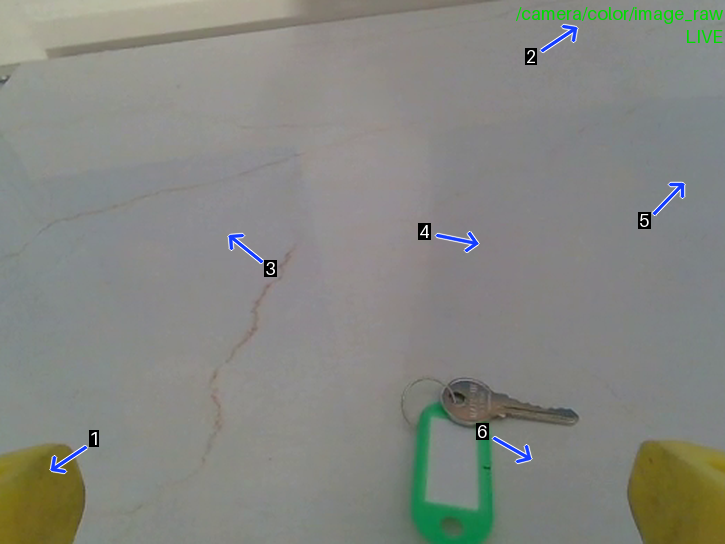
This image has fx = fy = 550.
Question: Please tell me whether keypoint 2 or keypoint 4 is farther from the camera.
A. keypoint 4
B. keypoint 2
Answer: B

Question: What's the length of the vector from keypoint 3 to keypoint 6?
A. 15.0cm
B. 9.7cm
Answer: A

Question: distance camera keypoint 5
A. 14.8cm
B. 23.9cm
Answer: B

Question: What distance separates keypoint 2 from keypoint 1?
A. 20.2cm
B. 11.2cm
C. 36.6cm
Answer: C

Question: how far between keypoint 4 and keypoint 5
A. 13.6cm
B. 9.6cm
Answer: B

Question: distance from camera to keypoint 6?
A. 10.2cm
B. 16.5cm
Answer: B

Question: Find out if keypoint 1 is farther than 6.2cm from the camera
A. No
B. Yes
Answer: B

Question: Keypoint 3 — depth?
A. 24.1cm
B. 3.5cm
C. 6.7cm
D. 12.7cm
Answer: A

